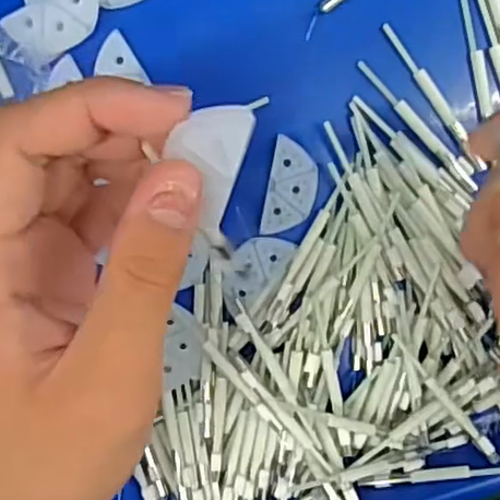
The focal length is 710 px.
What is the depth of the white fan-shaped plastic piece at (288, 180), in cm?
29.2
